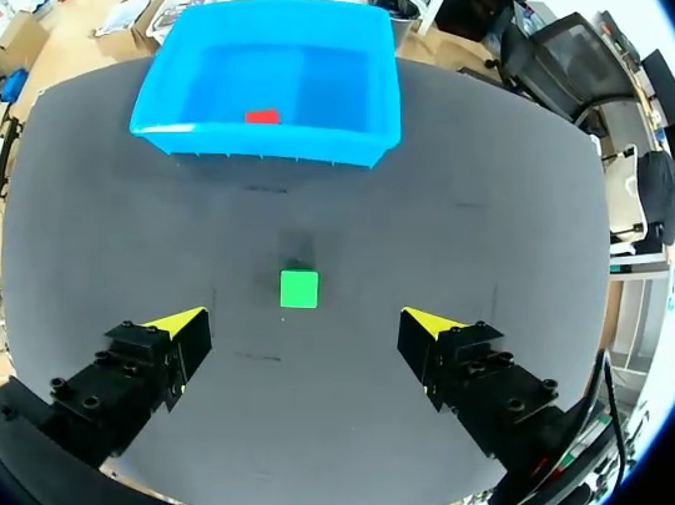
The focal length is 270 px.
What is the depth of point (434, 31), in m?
1.127
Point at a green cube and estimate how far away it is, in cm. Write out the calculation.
Pixel: (298, 283)
Edge pixels: (299, 269), (299, 307)
Size in the image = 307 - 269 = 38 px
Actual size ≈ 3.0 cm
Depth = focal length · actual size / size in the image = 270 · 3.0 / 38 = 21.3 cm
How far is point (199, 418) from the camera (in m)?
0.206
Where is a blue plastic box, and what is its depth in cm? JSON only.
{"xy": [310, 62], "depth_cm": 25.9}
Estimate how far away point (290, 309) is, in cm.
22.7
